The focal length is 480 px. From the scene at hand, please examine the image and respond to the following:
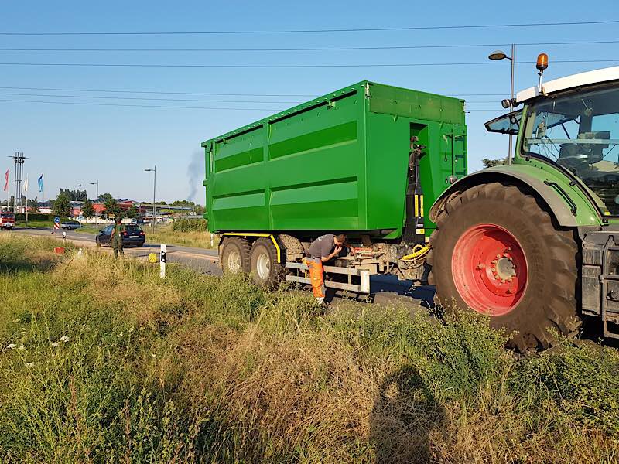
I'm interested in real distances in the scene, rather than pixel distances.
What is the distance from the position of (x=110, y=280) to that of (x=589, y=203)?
7422mm

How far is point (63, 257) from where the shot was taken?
40.9 ft

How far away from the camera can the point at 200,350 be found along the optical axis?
4.92 m

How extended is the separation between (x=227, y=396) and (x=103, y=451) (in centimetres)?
124

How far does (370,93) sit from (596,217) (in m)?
3.58

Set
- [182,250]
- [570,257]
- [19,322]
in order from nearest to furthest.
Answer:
[570,257]
[19,322]
[182,250]

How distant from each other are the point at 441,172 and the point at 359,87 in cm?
189

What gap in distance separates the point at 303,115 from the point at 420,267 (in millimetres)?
3389

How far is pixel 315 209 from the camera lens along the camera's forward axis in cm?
804

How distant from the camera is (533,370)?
11.9 feet

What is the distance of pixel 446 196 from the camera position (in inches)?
223

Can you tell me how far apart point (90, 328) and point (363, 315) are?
9.56ft

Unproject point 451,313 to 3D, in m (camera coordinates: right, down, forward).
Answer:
(1.52, 0.87, 5.12)

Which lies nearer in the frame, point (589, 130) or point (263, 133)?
point (589, 130)

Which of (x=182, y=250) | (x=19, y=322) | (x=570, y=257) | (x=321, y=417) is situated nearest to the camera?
(x=321, y=417)

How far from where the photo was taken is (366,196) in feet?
22.4

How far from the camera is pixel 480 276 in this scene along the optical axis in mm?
5254

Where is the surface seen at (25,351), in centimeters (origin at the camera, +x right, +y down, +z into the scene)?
(-266, 112, 448)

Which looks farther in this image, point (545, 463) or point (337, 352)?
point (337, 352)

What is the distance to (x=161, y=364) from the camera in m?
4.28

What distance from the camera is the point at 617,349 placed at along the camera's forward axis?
4137 mm

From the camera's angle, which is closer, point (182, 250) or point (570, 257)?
point (570, 257)

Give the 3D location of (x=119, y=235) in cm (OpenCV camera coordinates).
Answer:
(-647, 12, 1627)
